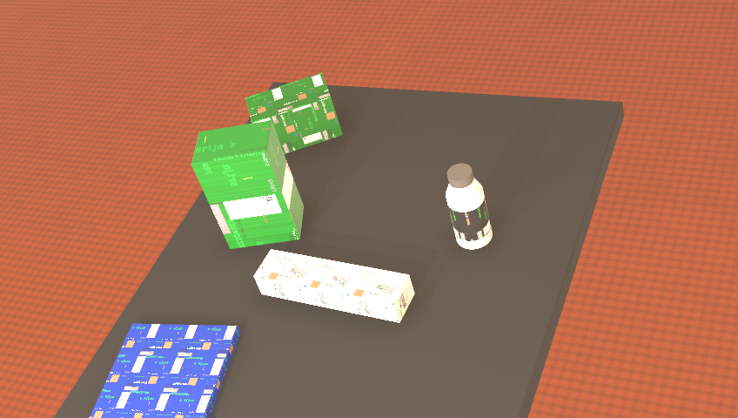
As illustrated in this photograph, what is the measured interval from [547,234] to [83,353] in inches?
51.91

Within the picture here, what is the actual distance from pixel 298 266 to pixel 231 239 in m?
0.134

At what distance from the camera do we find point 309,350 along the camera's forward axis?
125.6 centimetres

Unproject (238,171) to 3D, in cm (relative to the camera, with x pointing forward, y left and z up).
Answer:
(131.5, 16.2, 4.7)

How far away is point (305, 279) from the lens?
129.1cm

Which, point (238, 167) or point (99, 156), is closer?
point (238, 167)

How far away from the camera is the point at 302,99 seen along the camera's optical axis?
1.496 meters

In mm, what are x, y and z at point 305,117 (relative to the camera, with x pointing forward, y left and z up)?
(1498, 90, 130)

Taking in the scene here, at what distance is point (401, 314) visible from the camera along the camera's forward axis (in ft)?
4.116

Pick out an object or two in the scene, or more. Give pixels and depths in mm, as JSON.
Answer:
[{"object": "box", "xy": [298, 112], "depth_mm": 1491}]

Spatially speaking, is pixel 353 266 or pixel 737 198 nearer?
pixel 353 266

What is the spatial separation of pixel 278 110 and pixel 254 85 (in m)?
1.390

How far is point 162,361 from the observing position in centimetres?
127.9

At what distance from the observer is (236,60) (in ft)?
9.725

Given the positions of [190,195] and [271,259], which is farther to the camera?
[190,195]

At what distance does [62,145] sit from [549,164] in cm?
182.0

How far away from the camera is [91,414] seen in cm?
124.6

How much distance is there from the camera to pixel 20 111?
303.1 cm
